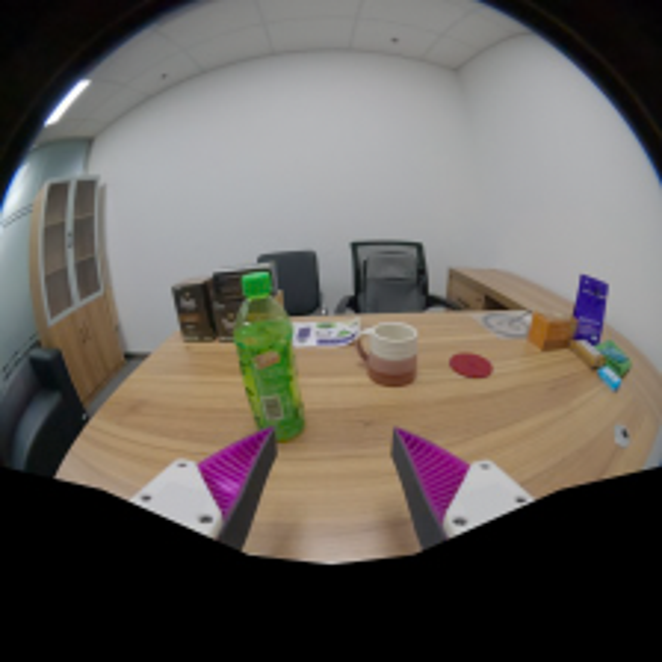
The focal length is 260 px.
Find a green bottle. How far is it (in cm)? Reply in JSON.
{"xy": [264, 332], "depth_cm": 24.5}
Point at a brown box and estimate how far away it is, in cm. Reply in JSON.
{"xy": [545, 332], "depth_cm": 43.7}
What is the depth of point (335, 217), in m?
1.575
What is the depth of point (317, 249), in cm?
165.8
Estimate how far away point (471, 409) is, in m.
0.326
